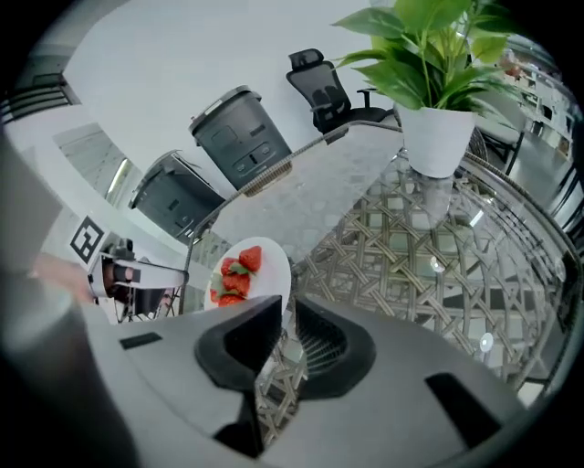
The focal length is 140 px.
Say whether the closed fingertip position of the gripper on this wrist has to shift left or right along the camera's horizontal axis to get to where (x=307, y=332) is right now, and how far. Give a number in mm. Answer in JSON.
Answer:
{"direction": "right", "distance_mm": 18}

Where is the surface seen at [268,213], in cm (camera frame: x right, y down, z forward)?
(-4.7, -3.7, 27.7)

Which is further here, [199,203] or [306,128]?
[306,128]

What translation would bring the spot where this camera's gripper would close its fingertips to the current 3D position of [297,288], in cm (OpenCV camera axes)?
(1.4, 1.8, 6.0)

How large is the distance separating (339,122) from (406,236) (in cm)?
121.3

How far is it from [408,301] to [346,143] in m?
0.352

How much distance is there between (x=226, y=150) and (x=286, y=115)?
2.991 ft

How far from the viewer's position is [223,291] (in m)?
0.157

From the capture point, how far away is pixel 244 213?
32.3cm

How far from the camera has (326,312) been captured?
73mm

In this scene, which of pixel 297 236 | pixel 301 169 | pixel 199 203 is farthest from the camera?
pixel 199 203

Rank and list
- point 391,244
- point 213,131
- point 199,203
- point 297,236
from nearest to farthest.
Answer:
point 391,244, point 297,236, point 213,131, point 199,203

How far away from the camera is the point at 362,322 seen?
58 mm

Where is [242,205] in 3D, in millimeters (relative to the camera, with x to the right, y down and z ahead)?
(-130, -70, 350)

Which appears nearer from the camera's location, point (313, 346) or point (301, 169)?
point (313, 346)

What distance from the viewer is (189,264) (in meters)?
0.306

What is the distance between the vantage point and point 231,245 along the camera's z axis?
0.909ft

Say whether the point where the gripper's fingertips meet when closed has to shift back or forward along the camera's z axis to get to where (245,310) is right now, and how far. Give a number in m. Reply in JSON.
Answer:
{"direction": "back", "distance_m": 0.034}

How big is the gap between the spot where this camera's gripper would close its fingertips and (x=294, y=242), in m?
0.108

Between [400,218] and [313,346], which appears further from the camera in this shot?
[400,218]

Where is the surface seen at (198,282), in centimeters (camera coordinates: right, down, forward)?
(-20.4, 11.2, 25.9)

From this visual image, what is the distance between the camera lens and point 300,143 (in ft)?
5.124

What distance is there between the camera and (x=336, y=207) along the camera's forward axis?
0.678 feet

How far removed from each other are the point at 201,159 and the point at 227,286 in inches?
70.46

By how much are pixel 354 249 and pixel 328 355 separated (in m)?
0.123

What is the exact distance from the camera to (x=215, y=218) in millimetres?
385

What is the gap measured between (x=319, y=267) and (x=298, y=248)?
4.4 cm
